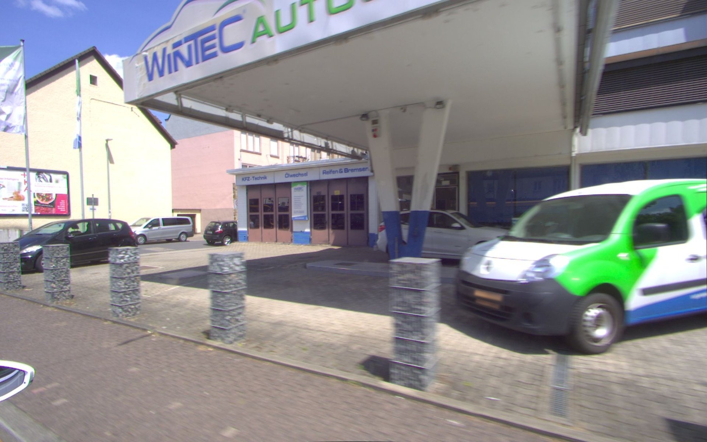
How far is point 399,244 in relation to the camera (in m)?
9.00

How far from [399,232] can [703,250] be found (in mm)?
5731

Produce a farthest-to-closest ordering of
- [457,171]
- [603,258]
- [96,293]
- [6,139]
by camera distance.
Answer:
[6,139] > [457,171] > [96,293] > [603,258]

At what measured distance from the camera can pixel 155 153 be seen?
2931cm

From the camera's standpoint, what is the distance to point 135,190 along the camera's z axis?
1098 inches

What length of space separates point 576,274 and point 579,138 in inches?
379

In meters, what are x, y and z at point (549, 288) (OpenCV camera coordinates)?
(1.88, 0.56, 3.48)

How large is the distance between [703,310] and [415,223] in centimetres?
536

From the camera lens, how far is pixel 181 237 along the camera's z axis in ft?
89.6

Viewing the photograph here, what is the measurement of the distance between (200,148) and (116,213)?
1416 centimetres

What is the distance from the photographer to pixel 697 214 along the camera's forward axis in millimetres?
4106

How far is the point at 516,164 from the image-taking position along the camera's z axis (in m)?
12.9

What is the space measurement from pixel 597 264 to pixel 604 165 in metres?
10.1

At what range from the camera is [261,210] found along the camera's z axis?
20.5 metres

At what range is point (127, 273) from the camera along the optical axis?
5.39 meters

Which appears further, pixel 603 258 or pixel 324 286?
pixel 324 286

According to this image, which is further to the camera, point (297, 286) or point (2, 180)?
point (2, 180)

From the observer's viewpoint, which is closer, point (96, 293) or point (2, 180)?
point (96, 293)

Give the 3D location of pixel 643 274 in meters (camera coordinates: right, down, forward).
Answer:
(3.01, 0.47, 3.76)

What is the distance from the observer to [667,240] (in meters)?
3.72

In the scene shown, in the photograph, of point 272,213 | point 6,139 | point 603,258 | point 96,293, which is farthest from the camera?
point 6,139

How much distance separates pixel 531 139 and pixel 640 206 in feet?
29.3

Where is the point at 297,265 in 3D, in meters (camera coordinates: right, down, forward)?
(-1.66, 1.07, 10.63)
